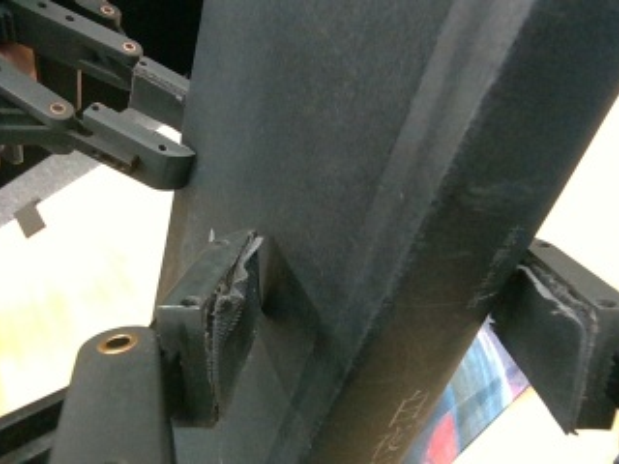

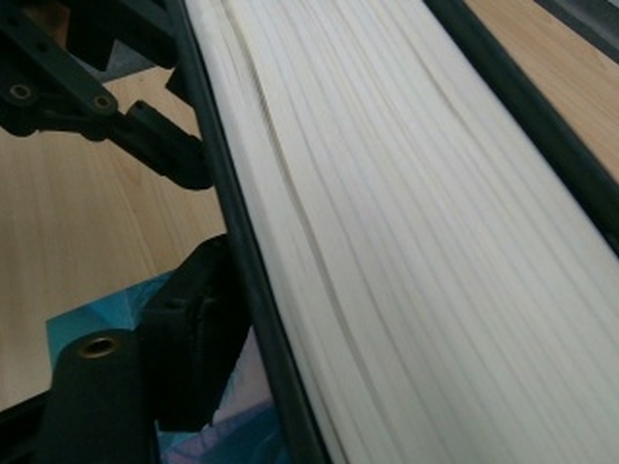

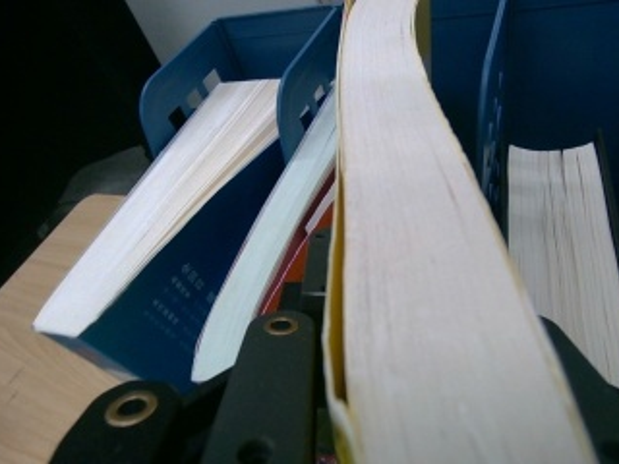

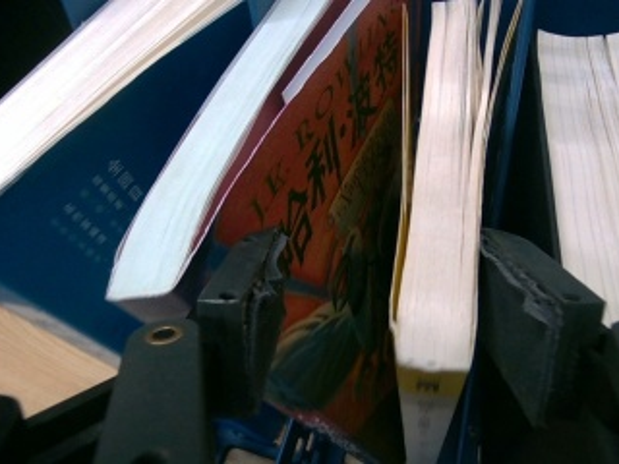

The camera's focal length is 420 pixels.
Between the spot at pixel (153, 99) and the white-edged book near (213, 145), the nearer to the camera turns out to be the white-edged book near (213, 145).
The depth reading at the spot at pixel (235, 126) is 10.8 centimeters.
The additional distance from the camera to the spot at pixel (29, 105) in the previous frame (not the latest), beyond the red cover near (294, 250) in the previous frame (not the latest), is 132.4 centimeters.
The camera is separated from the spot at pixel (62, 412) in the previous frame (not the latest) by 44.3 centimeters.
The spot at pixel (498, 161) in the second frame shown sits 8.0 centimeters from the camera.
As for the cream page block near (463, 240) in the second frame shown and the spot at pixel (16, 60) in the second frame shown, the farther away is the spot at pixel (16, 60) in the second frame shown.
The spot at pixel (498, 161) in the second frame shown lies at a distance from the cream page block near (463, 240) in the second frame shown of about 2.0 centimeters.
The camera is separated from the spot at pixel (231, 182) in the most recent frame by 10.0 centimeters.
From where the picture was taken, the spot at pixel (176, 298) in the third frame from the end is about 6.9 centimeters away.
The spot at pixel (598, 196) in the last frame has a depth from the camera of 10.9 centimeters.
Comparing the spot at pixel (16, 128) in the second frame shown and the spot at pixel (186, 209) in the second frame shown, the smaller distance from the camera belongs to the spot at pixel (16, 128) in the second frame shown.
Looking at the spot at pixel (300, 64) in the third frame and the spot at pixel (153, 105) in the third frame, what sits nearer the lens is the spot at pixel (300, 64) in the third frame.
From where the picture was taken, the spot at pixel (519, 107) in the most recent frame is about 14.4 centimeters away.
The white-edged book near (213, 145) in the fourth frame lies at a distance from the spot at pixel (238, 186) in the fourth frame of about 1.3 centimeters.
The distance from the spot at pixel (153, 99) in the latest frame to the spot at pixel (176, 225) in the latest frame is 6.9 centimeters.
